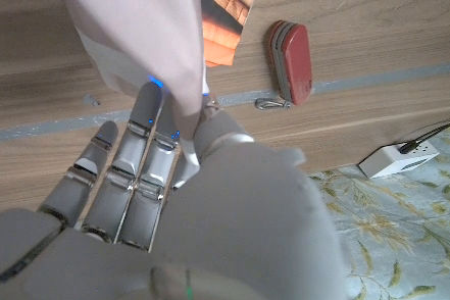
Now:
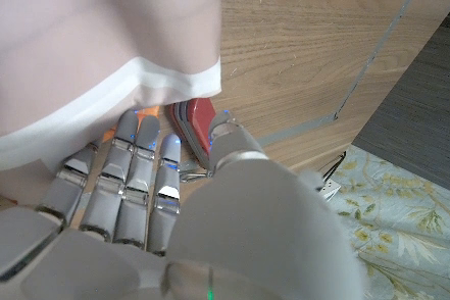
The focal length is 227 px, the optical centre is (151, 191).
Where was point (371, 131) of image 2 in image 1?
out of view
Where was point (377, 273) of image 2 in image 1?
[433, 242]
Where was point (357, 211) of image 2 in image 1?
[448, 185]
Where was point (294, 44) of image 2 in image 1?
out of view
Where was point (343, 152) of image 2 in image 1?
out of view
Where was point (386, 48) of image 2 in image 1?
out of view
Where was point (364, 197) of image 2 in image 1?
out of view
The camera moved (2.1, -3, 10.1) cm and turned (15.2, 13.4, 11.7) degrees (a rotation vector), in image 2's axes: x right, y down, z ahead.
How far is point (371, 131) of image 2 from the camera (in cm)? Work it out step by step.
Match in image 1: out of view, so can't triangulate
Depth ≈ 146.1 cm
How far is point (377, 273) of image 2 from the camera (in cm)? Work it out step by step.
Match in image 1: (433, 242)
Lens distortion: small, but non-square pixels can throw off triangulation
Depth ≈ 46.2 cm
